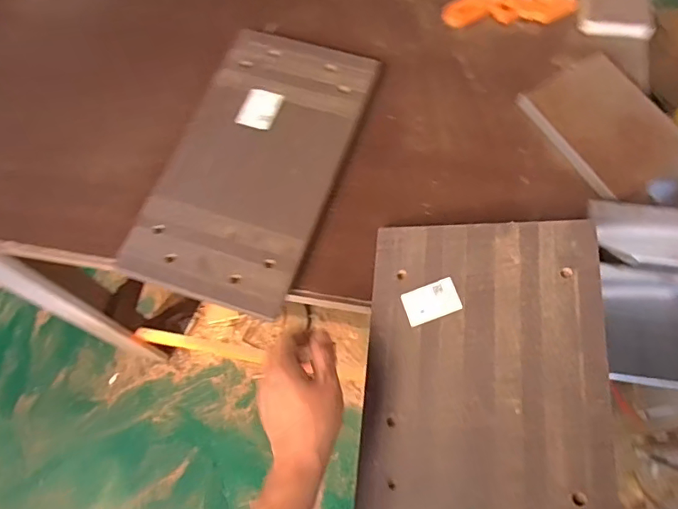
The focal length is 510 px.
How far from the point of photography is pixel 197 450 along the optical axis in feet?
4.290

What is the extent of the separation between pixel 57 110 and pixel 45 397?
3.214 ft

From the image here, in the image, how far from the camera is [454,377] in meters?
0.525

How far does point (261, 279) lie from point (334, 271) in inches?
3.48

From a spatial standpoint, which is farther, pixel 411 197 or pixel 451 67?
pixel 451 67

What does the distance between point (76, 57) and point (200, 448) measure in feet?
3.131

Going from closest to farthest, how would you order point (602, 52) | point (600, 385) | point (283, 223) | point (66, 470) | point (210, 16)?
point (600, 385) → point (283, 223) → point (602, 52) → point (210, 16) → point (66, 470)

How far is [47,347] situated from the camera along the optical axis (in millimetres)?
1449

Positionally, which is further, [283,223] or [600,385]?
[283,223]

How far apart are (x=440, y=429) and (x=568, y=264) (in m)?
0.222

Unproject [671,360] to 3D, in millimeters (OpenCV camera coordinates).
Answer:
(375, 119, 564)

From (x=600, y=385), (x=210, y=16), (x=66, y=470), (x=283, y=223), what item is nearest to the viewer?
(x=600, y=385)

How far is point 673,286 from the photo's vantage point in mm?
572

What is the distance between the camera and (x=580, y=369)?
0.493 m

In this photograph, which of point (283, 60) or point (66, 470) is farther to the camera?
point (66, 470)

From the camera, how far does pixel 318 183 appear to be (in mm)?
669

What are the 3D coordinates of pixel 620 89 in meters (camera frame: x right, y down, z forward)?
(0.378, -0.220, 0.689)

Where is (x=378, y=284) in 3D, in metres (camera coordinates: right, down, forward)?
(0.046, 0.036, 0.590)

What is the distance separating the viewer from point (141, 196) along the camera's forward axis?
2.167ft

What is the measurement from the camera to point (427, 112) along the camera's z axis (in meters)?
0.714

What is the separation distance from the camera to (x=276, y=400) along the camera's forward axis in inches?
18.48

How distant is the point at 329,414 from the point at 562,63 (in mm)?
595

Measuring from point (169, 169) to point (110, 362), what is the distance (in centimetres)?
97.0
